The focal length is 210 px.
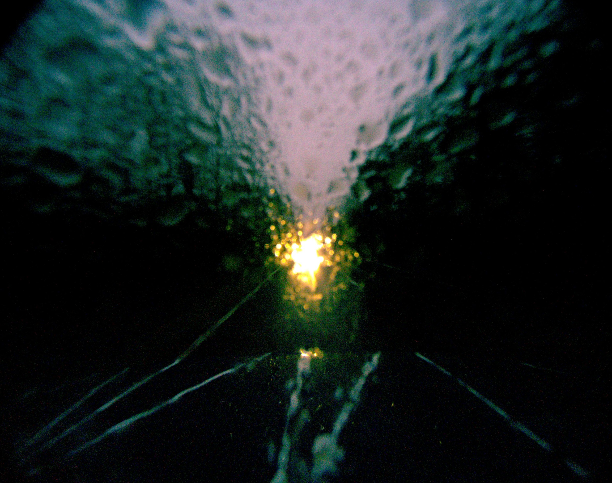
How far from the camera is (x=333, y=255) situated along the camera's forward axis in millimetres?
24901

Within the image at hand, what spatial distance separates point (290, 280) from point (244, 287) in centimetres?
187

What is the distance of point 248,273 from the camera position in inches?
490

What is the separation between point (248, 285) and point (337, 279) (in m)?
3.65

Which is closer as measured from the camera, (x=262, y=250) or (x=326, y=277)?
(x=326, y=277)

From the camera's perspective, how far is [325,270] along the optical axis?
1191cm

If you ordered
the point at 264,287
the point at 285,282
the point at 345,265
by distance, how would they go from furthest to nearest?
the point at 345,265
the point at 285,282
the point at 264,287

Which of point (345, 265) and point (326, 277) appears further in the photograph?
point (345, 265)

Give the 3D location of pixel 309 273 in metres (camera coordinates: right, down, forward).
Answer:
(0.11, 1.53, 11.22)

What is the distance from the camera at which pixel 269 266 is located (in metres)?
15.8

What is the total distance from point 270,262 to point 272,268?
4.48m

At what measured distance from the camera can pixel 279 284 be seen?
28.3ft

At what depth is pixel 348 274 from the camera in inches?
412

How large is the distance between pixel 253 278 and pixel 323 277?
3544mm

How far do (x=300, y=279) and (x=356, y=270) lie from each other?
4265 millimetres

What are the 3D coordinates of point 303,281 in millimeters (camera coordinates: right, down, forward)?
(-145, 1566, 9024)

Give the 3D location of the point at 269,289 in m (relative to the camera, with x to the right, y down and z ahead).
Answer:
(-1.34, 1.61, 7.60)

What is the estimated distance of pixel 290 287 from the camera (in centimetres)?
785

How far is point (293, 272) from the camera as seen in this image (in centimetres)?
1132

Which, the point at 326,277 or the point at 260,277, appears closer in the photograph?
the point at 326,277

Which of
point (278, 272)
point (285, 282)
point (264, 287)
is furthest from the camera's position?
point (278, 272)

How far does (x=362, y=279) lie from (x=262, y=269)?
7304 mm

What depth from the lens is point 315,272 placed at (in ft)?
36.7
